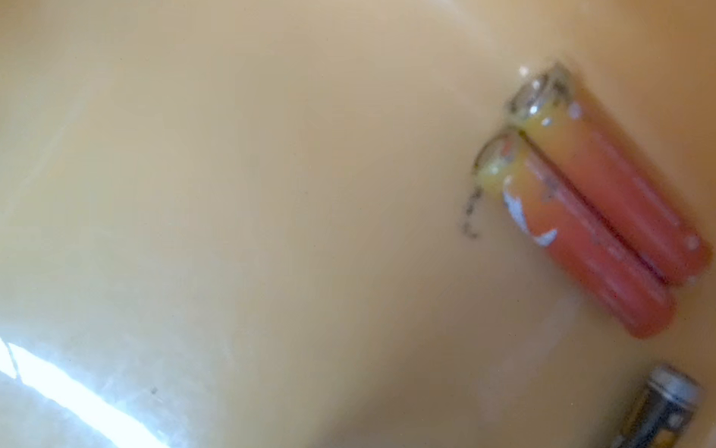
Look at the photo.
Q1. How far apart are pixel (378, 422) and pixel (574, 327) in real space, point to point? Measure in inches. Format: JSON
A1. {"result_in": 1.6}

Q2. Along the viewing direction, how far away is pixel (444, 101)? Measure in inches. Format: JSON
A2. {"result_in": 3.4}

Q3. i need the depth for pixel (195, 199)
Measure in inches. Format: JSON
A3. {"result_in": 3.4}

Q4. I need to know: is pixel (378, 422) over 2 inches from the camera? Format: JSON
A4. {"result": true}

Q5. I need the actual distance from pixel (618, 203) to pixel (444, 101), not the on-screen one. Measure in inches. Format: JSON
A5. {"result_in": 1.3}

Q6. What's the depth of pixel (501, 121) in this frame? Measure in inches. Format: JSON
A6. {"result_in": 3.4}

